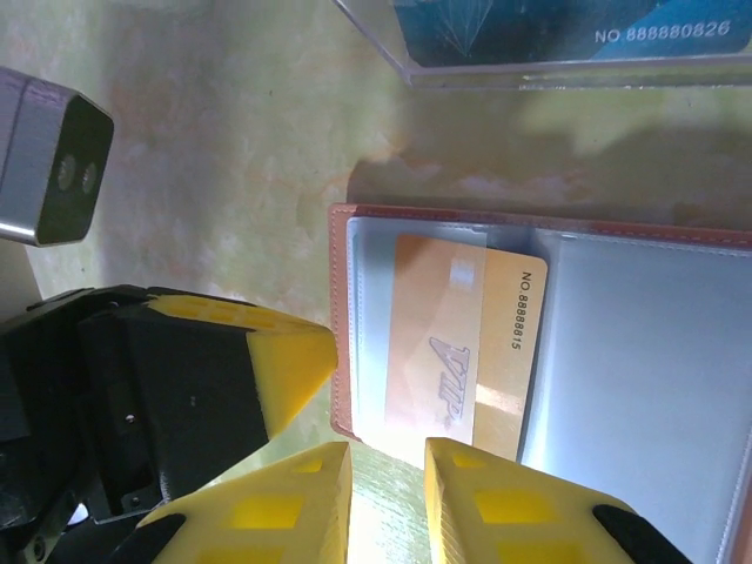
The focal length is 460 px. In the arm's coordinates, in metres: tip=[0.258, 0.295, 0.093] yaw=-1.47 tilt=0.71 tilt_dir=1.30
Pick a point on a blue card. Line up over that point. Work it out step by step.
Blue card: at (552, 29)
Going straight down, the gripper lands at: (518, 364)
Offset right in the image ≈ 0.008 m
Offset up in the image ≈ 0.094 m
Image right, in the arm's axes = (cos(yaw), sin(yaw)) = (cos(-1.47), sin(-1.47)) = (0.101, -0.995)
Image up, in the arm's axes = (-sin(yaw), cos(yaw)) = (0.995, 0.101)
Move = offset right * image right + offset up * image up = 0.008 * (0.101, -0.995) + 0.094 * (0.995, 0.101) = (0.094, 0.002) m
Target = tip + move = (0.258, 0.295) + (0.094, 0.002) = (0.352, 0.297) m
Length of the move = sqrt(0.094^2 + 0.002^2) = 0.094 m
Lined up to begin with (within 0.02 m)? 0.094 >= 0.02, so no
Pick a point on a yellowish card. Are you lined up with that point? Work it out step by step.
Yellowish card: at (464, 353)
Going straight down, the gripper lands at: (518, 364)
Offset right in the image ≈ -0.019 m
Offset up in the image ≈ 0.000 m
Image right, in the arm's axes = (cos(yaw), sin(yaw)) = (cos(-1.47), sin(-1.47)) = (0.101, -0.995)
Image up, in the arm's axes = (-sin(yaw), cos(yaw)) = (0.995, 0.101)
Move = offset right * image right + offset up * image up = -0.019 * (0.101, -0.995) + 0.000 * (0.995, 0.101) = (-0.002, 0.019) m
Target = tip + move = (0.258, 0.295) + (-0.002, 0.019) = (0.256, 0.314) m
Length of the move = sqrt((-0.002)^2 + 0.019^2) = 0.019 m
Lined up (within 0.02 m)? 0.019 < 0.02, so yes
